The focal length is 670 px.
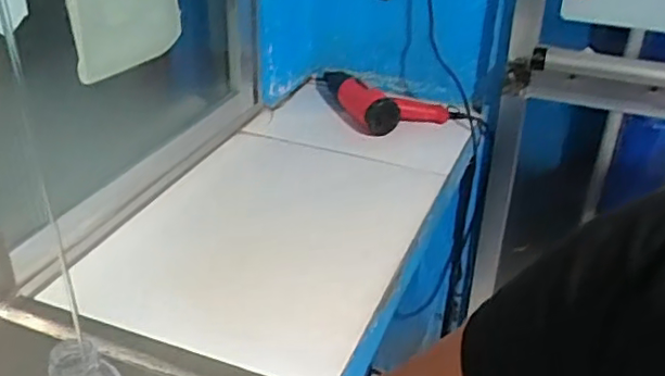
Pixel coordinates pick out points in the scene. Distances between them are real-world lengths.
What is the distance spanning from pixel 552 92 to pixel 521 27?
0.138 meters

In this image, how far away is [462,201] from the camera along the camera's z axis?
1448 millimetres

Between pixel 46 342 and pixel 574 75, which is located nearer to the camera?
pixel 46 342

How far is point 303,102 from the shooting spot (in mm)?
1420

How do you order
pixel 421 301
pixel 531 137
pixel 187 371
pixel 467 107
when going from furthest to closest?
1. pixel 531 137
2. pixel 421 301
3. pixel 467 107
4. pixel 187 371

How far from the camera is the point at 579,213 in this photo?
2316 millimetres

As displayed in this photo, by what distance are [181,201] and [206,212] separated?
1.73 inches

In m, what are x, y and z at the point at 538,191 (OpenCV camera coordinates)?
(0.683, 0.013, 2.215)

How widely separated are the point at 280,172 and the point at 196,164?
0.145 m

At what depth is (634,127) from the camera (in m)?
2.201

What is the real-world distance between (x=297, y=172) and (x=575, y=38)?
583 millimetres

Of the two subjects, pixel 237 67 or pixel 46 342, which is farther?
pixel 237 67

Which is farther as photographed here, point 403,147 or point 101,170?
point 403,147

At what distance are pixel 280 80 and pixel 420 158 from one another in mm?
349

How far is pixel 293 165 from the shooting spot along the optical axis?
119.2 centimetres

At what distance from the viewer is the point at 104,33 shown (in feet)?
2.989

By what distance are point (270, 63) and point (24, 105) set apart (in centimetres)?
57.9

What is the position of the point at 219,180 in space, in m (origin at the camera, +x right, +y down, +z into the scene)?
(-0.191, -0.012, 1.130)

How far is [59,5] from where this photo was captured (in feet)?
2.700

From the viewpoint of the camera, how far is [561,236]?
2.299 m

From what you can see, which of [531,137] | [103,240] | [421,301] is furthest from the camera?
[531,137]

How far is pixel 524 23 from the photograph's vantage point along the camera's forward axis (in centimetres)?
126.0

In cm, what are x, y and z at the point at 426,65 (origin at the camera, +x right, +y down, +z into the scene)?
(19.9, -25.8, 141.2)
